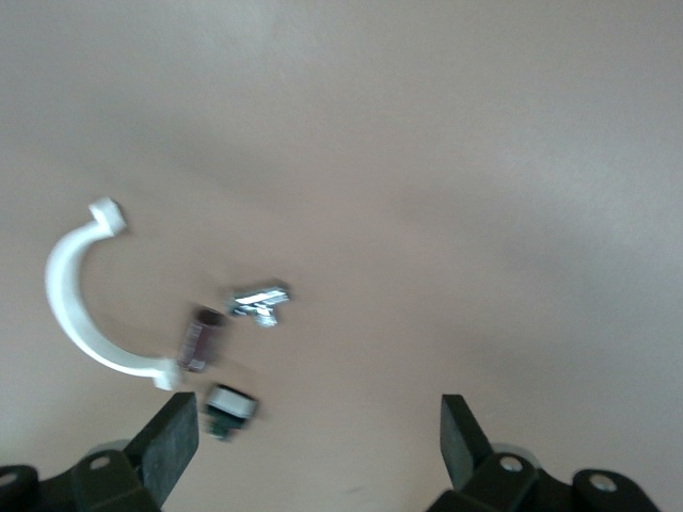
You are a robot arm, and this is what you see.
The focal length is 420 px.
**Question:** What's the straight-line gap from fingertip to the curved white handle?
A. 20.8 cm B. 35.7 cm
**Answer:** B

